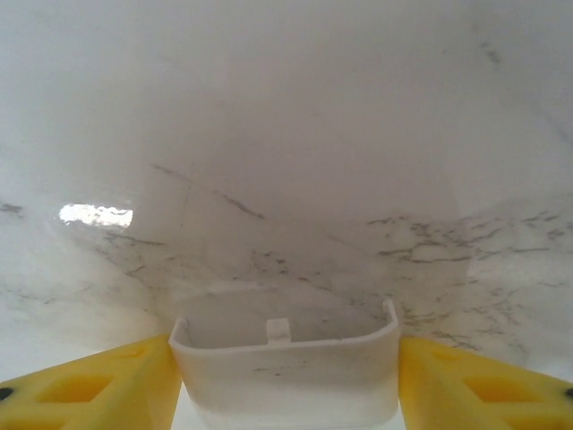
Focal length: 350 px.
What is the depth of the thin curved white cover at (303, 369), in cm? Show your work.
Physical size ≈ 5.2 cm
Edge pixels: (183, 380), (396, 361)
Size in the image = √((396 - 183)² + (380 - 361)²) = 214 px
Distance from the camera = focal length · physical size / size in the image = 350 · 5.2 / 214 = 8.5 cm
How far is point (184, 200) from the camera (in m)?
0.076
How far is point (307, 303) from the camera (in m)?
0.087
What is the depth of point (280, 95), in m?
0.066
